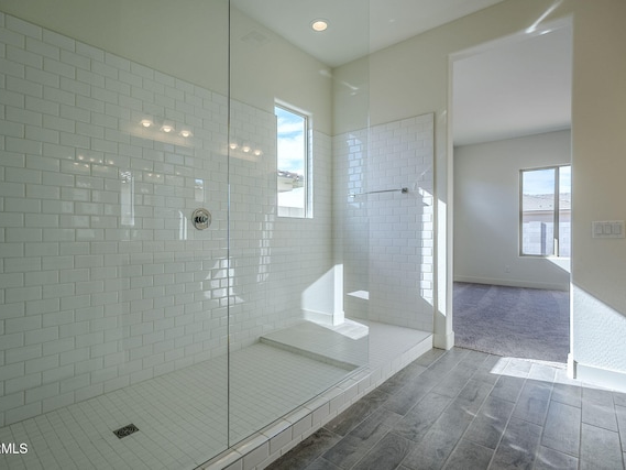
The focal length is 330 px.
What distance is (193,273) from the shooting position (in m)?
2.41

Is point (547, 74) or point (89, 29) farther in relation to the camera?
point (547, 74)

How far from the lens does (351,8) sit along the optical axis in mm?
2826

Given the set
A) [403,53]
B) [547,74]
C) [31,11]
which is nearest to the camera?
[31,11]

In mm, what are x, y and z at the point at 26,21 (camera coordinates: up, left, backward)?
(1129, 1515, -1686)

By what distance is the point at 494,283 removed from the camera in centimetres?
674

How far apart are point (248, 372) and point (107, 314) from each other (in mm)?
991

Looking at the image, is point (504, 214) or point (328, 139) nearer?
point (328, 139)

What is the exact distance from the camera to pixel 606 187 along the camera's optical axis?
2283 mm

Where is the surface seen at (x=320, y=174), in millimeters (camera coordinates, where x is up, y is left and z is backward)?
(598, -71, -3263)

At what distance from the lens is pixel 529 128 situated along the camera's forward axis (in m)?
5.97

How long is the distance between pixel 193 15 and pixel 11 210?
177 centimetres

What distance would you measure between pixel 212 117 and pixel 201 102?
13 cm

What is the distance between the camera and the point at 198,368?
2365 millimetres

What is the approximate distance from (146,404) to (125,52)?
7.21 feet

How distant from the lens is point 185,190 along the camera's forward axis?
236 centimetres

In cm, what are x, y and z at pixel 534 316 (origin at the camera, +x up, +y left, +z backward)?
(-102, -276, -424)

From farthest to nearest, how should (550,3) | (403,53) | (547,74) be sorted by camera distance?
(547,74)
(403,53)
(550,3)

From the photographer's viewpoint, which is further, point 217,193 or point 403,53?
point 403,53

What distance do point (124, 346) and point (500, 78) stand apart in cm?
476

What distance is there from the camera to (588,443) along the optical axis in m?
1.72

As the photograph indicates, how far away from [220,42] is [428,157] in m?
2.03

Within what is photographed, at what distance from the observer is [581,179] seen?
2361 mm
